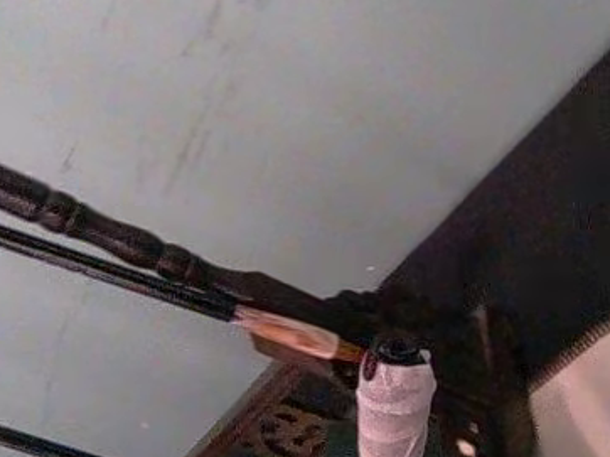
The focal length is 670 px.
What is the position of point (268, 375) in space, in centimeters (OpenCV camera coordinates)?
(-1.5, 6.1, 27.6)

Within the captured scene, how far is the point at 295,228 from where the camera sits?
1.456 ft

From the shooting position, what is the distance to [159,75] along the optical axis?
371 mm

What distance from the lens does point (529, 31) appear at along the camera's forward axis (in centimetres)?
33.6

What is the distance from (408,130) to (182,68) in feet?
0.43

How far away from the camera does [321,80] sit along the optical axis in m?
0.36

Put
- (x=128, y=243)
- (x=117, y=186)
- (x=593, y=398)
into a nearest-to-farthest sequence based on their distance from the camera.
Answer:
(x=128, y=243) → (x=593, y=398) → (x=117, y=186)

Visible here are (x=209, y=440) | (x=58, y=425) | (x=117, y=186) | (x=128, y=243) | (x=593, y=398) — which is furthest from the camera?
(x=58, y=425)

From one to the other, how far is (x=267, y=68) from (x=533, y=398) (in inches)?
8.52

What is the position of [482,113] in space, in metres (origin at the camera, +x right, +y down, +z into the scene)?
(0.101, -0.065, 0.371)

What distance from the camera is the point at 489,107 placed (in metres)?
0.37

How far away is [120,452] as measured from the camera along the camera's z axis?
666 millimetres

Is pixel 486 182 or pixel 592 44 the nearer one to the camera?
pixel 592 44

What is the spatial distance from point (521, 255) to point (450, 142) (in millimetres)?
89

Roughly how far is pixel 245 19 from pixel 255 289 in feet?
0.55

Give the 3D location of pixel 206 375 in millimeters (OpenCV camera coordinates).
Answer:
(-82, 124, 566)

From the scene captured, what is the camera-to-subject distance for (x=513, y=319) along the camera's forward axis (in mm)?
314

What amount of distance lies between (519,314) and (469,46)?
14.2 centimetres

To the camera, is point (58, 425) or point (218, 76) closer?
point (218, 76)

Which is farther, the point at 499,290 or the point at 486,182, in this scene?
the point at 486,182

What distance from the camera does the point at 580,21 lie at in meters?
0.33

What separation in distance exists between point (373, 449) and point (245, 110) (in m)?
0.28

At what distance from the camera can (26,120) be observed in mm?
398
